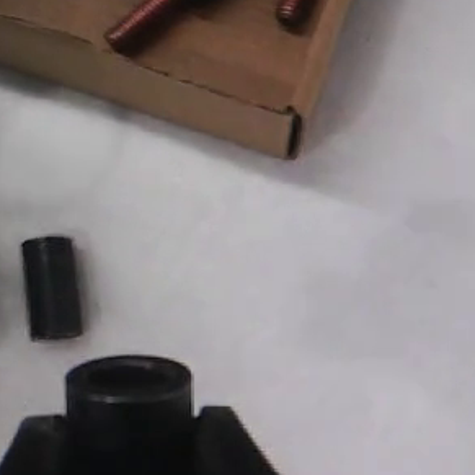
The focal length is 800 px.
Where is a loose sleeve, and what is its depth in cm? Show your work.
Position in the image: (51, 288)
Edge pixels: (47, 237), (58, 340)
Size in pixels = sqrt((58 - 47)**2 + (340 - 237)**2) = 104 px
Physical size ~ 3.3 cm
Depth = focal length * physical size / size in pixels = 800 * 3.3 / 104 = 25.4 cm
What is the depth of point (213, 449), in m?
0.098
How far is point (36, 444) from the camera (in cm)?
10.0
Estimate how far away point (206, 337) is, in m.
0.265
